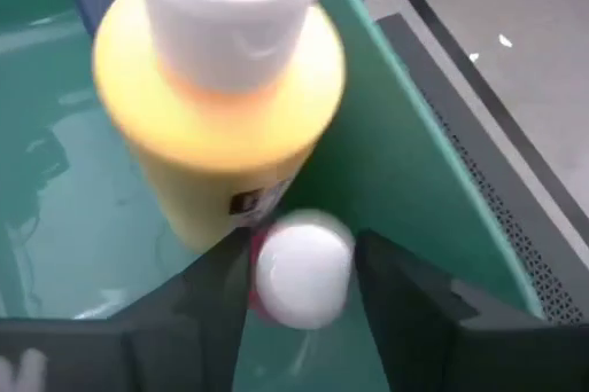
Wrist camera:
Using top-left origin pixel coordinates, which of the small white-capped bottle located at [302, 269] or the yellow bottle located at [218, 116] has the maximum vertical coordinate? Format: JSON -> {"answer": "the small white-capped bottle"}
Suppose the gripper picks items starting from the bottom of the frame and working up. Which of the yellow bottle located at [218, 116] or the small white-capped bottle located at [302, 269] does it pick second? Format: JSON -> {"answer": "the yellow bottle"}
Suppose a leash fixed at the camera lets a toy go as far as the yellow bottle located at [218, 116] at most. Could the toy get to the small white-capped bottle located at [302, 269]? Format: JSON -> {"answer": "no"}
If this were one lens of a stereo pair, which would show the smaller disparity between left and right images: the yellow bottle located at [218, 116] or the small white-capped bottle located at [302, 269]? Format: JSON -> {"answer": "the small white-capped bottle"}
